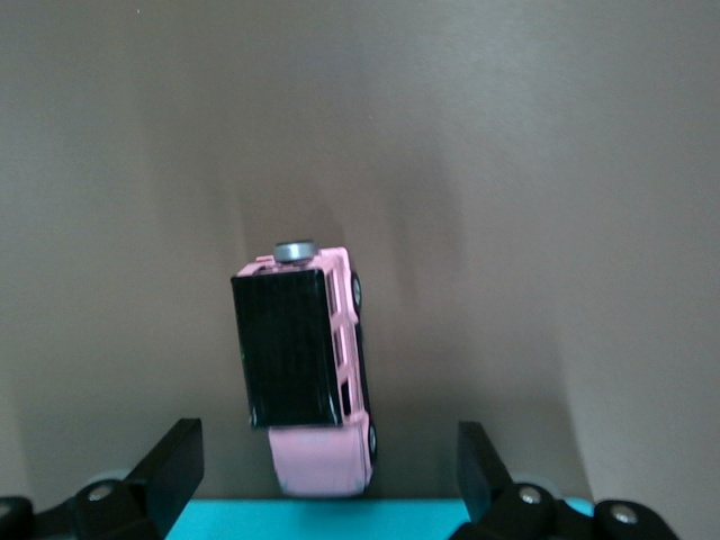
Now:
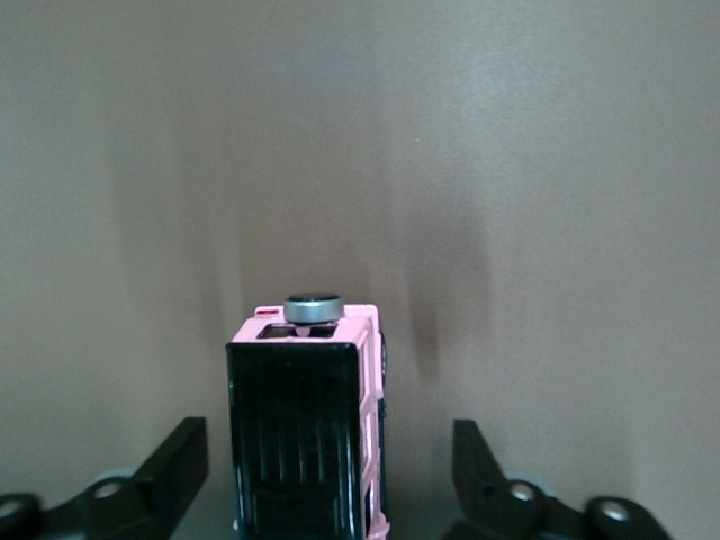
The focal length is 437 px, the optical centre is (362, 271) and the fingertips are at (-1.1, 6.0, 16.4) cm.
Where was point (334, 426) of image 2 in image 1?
[312, 329]
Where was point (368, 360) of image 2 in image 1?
[338, 286]
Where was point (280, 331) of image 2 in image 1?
[271, 268]
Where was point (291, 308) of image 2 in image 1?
[278, 251]
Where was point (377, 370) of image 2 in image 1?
[348, 297]
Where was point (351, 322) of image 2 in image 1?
[323, 258]
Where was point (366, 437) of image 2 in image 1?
[340, 342]
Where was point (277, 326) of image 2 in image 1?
[269, 267]
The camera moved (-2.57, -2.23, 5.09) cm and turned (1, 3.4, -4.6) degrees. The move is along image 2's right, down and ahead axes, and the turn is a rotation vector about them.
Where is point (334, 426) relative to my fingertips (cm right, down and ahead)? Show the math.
Same point in image 1: (312, 329)
Lens distortion: small
Without the rotation = (312, 329) rotated by (-1, -3.4, 4.6) degrees = (281, 332)
Parallax in y = 332 − 426 = -94 px
Pixels from centre = 332 − 271 = 61 px
Depth = (focal length × move down − pixels from centre × move ahead) / parallax = (437 × (-2.23) − 61 × 5.09) / (-94) = (-974.51 − 310.49) / (-94) = -1285 / (-94) = 13.7 cm
Right of the camera = (x − centre x) × depth / focal length = (334 − 362) × 13.7 / 437 = -0.9 cm
Down from the camera = (y − centre y) × depth / focal length = (426 − 271) × 13.7 / 437 = 4.9 cm
From the fingertips = (right, down, depth) − fingertips = (-0.9, 4.9, 13.7) − (-1.1, 6.0, 16.4) = (0.2, -1.1, -2.7) cm
Would the fingertips close on that exact spot? maybe
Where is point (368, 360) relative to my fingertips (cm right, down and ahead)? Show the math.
Same point in image 1: (338, 286)
Lens distortion: small
Without the rotation = (338, 286) rotated by (-1, -3.4, 4.6) degrees = (310, 291)
Parallax in y = 291 − 360 = -69 px
Pixels from centre = 291 − 271 = 20 px
Depth = (focal length × move down − pixels from centre × move ahead) / parallax = (437 × (-2.23) − 20 × 5.09) / (-69) = (-974.51 − 101.8) / (-69) = -1076.31 / (-69) = 15.6 cm
Right of the camera = (x − centre x) × depth / focal length = (368 − 362) × 15.6 / 437 = 0.2 cm
Down from the camera = (y − centre y) × depth / focal length = (360 − 271) × 15.6 / 437 = 3.2 cm
From the fingertips = (right, down, depth) − fingertips = (0.2, 3.2, 15.6) − (-1.1, 6.0, 16.4) = (1.3, -2.8, -0.8) cm
Would the fingertips close on that exact spot? no
